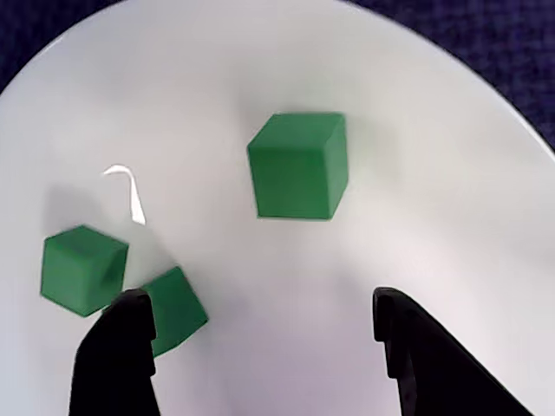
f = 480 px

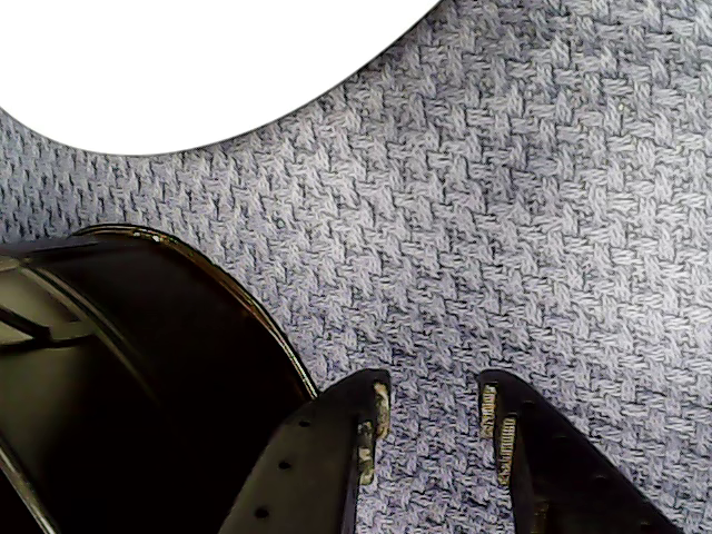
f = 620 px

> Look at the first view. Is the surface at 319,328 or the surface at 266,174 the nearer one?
The surface at 266,174.
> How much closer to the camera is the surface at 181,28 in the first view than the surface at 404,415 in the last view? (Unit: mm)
34 millimetres.
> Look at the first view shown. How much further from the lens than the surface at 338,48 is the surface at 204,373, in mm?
~44 millimetres.
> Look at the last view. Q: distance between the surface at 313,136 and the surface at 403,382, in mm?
~66 millimetres.
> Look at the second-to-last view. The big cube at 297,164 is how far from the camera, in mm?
~117 millimetres.
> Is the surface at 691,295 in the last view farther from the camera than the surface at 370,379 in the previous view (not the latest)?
No.
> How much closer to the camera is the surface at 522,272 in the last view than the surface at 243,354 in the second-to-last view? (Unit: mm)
23 millimetres.
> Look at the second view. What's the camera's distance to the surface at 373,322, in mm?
~154 millimetres.
